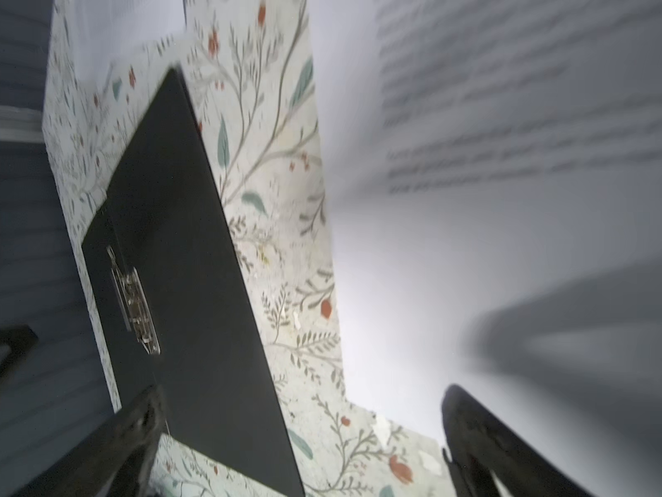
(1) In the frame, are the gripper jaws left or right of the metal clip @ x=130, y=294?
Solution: right
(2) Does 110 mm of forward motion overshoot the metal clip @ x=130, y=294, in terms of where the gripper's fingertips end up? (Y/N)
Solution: N.
